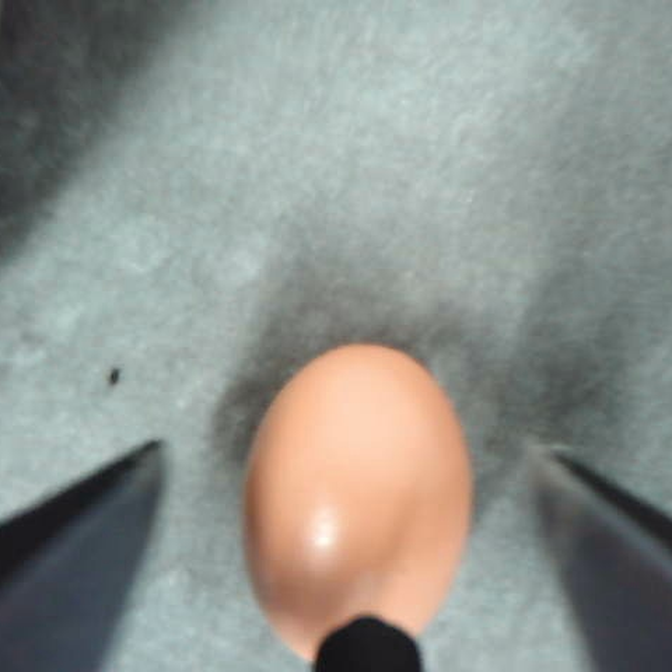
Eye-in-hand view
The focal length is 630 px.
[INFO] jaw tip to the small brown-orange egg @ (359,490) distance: 0.026 m
